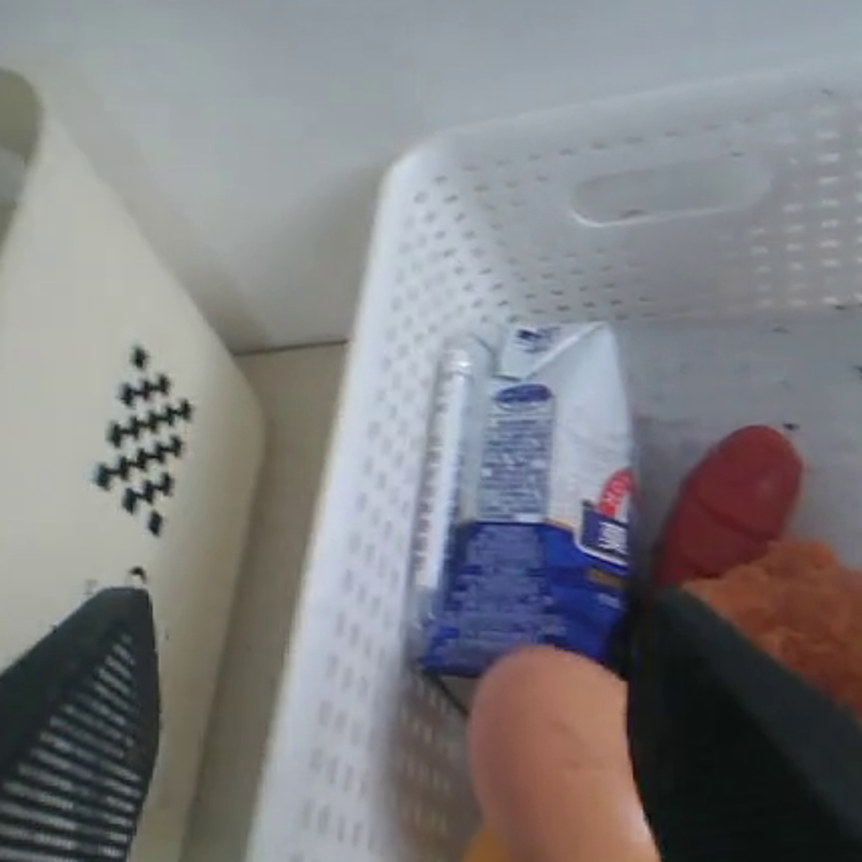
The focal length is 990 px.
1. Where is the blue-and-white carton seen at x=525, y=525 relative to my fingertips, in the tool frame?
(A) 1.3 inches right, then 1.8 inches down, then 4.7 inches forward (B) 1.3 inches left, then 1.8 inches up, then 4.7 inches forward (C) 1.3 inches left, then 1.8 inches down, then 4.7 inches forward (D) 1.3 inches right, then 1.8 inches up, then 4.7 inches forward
A
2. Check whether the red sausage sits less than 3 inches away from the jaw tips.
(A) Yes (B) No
B
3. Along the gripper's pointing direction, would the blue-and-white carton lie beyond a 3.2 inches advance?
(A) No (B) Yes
B
